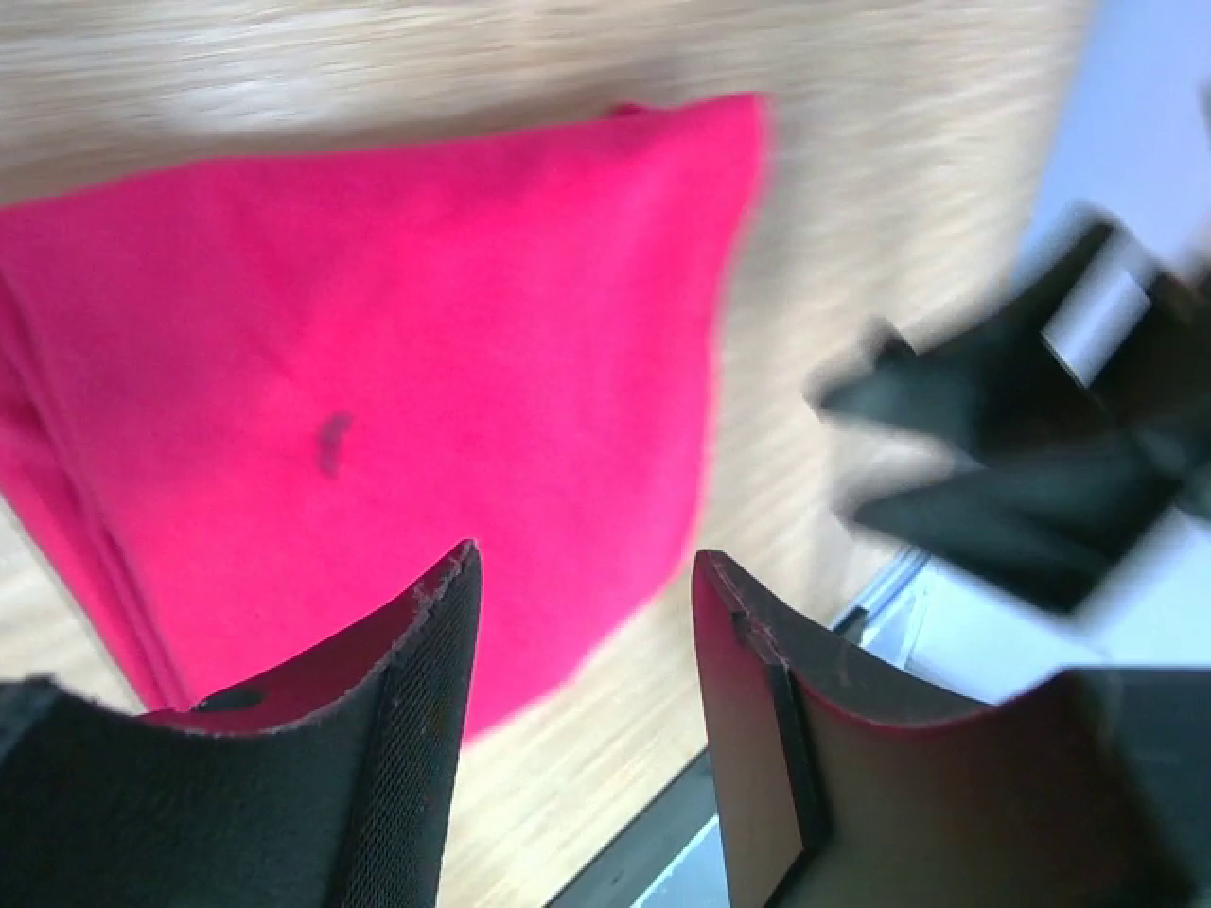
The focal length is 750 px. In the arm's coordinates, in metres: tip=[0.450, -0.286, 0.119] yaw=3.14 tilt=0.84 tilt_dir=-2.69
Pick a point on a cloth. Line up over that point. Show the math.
Cloth: at (299, 373)
Where the gripper would land: (379, 416)
Gap right in the image ≈ -0.018 m
Gap up in the image ≈ 0.018 m
Image right, in the arm's axes = (cos(yaw), sin(yaw)) = (cos(3.14), sin(3.14)) = (-1.000, 0.002)
Image up, in the arm's axes = (-sin(yaw), cos(yaw)) = (-0.002, -1.000)
Move = gap right × image right + gap up × image up = -0.018 × (-1.000, 0.002) + 0.018 × (-0.002, -1.000) = (0.018, -0.018) m
Target = tip + move = (0.450, -0.286) + (0.018, -0.018) = (0.468, -0.304) m
Length of the move = √(0.018² + (-0.018)²) = 0.025 m
Already lined up (within 0.02 m)? 0.025 ≥ 0.02, so no
